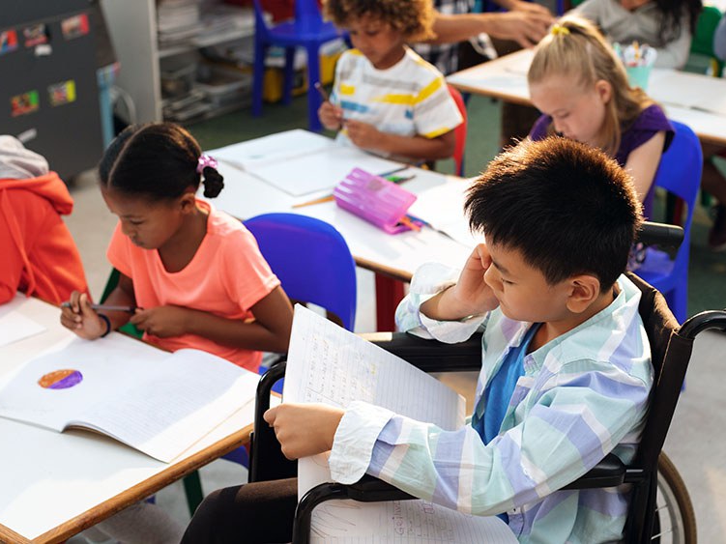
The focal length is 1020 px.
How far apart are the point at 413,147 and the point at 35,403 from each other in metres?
1.48

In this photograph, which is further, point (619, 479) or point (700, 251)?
point (700, 251)

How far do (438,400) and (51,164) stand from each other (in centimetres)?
291

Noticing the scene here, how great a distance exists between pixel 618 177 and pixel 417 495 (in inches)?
19.0

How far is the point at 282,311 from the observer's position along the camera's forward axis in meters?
1.93

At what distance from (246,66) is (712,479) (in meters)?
3.53

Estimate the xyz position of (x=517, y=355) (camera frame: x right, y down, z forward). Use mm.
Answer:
(224, 120, 1472)

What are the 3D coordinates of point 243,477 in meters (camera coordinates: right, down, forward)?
(-0.29, 0.49, 2.46)

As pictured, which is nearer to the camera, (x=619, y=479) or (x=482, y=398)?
(x=619, y=479)

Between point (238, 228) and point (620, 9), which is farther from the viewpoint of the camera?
point (620, 9)

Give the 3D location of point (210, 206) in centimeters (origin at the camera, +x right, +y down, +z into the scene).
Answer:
(-30, -13, 202)

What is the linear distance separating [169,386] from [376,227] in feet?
2.86

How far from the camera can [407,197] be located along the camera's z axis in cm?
239

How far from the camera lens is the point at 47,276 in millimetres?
2225

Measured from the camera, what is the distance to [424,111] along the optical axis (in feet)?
9.37

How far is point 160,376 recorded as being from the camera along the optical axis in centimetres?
168

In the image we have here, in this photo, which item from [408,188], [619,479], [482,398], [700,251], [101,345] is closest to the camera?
[619,479]

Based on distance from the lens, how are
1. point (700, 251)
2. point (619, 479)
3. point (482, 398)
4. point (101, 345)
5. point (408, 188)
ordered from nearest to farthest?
point (619, 479), point (482, 398), point (101, 345), point (408, 188), point (700, 251)

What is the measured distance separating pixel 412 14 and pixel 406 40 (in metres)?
0.09

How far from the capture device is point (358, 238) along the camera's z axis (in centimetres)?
233

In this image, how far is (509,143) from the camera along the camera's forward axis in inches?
135

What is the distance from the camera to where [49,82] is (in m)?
3.96

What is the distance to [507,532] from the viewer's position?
1.34m
